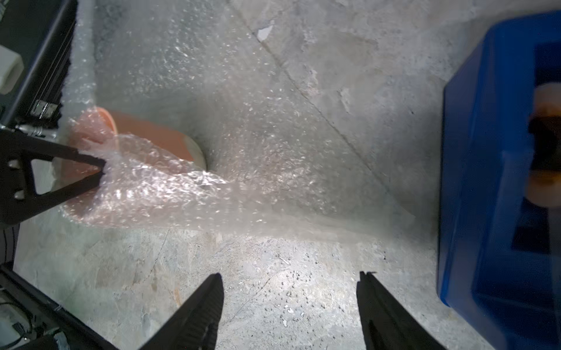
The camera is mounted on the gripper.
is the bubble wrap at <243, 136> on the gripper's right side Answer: No
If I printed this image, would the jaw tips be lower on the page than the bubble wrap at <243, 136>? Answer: Yes.
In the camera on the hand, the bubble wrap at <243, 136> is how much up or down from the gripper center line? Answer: The bubble wrap at <243, 136> is 2.4 centimeters up.
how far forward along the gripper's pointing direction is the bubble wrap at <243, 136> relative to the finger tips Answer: 15.3 centimeters from the fingertips.
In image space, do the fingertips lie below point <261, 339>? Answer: No.
